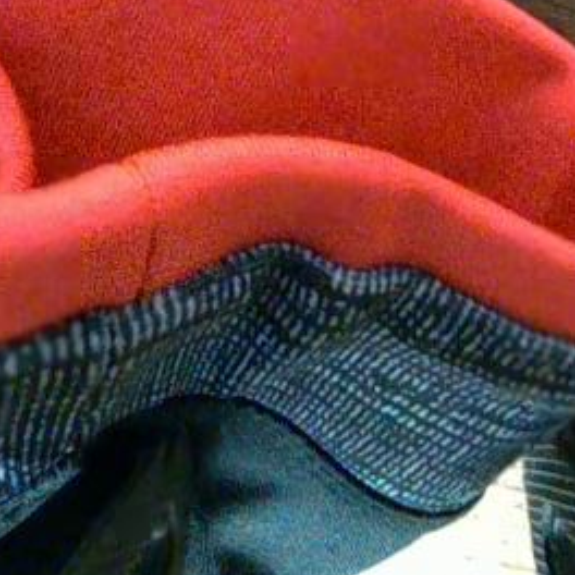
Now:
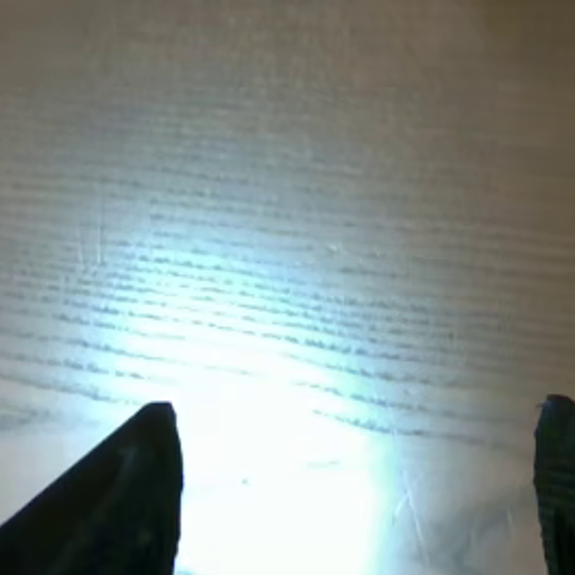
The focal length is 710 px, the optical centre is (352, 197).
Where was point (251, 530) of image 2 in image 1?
out of view
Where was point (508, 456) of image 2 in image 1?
out of view
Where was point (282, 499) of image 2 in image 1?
out of view
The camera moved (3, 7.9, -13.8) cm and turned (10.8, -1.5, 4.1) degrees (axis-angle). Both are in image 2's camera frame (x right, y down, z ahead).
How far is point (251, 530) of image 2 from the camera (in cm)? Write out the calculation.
Match in image 1: out of view, so can't triangulate
Estimated depth ≈ 26.3 cm
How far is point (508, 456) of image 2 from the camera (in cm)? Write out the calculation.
Match in image 1: out of view, so can't triangulate
Estimated depth ≈ 25.0 cm
